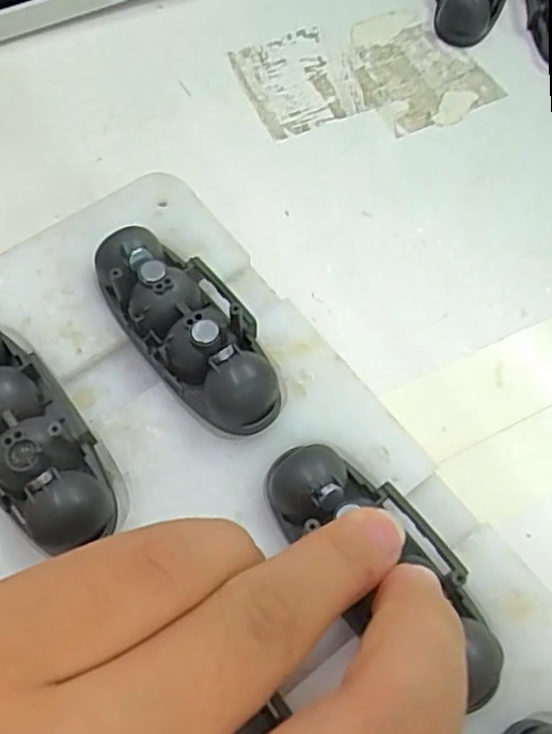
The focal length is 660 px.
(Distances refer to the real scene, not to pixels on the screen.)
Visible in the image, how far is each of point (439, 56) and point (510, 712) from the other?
21.4cm

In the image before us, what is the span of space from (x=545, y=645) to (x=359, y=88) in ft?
0.608

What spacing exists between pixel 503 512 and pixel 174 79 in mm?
179

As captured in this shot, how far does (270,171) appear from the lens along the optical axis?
216 millimetres

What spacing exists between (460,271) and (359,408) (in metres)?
0.067

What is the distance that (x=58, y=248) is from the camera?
17.6 centimetres

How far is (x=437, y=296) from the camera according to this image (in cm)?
19.9

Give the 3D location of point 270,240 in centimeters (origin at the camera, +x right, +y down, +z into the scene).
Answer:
(-0.2, -3.9, 20.4)

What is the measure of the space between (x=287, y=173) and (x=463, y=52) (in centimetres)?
8.7

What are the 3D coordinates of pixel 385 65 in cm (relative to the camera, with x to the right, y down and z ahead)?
(3.9, -10.8, 23.8)

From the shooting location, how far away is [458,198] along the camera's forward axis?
214 mm

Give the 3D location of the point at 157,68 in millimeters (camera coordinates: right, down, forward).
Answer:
(-42, -105, 231)

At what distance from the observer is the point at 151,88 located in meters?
0.228

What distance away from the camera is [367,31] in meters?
0.245

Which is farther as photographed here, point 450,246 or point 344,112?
point 344,112

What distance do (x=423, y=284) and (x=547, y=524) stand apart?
7.6 cm

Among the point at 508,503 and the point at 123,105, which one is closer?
the point at 508,503

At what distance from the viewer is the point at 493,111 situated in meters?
0.231

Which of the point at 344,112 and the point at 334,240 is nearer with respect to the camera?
the point at 334,240

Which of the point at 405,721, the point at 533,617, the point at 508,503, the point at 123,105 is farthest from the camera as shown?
the point at 123,105

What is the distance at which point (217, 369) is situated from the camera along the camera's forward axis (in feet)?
0.488

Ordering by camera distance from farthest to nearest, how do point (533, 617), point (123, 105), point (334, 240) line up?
point (123, 105) → point (334, 240) → point (533, 617)

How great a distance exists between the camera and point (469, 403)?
0.186 m
